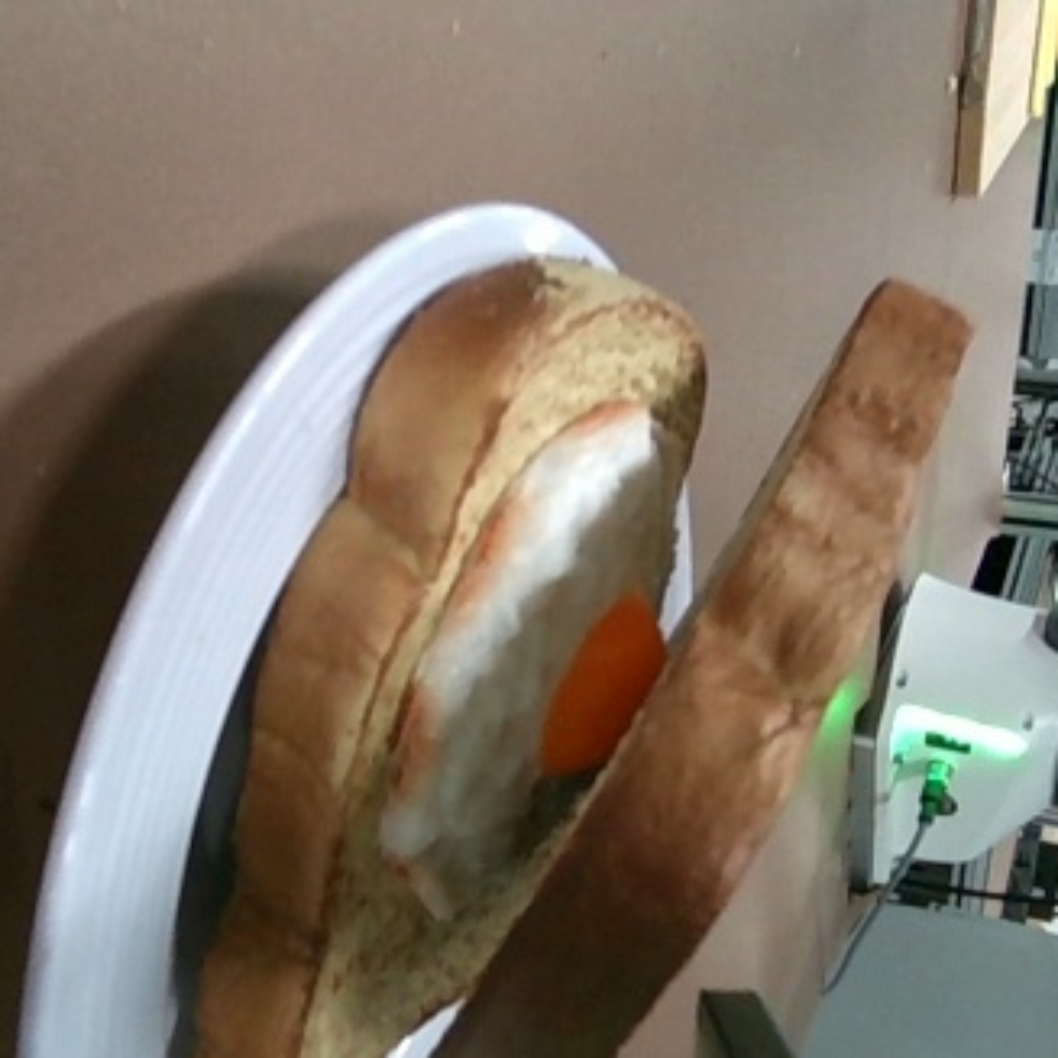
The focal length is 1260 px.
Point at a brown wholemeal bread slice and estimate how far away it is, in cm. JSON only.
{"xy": [723, 732], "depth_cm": 15.1}
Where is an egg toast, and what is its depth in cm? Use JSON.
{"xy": [444, 732], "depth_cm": 18.1}
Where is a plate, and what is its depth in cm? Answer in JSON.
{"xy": [140, 862], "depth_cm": 14.4}
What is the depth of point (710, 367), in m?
0.41
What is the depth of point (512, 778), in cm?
19.9
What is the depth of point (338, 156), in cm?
21.5
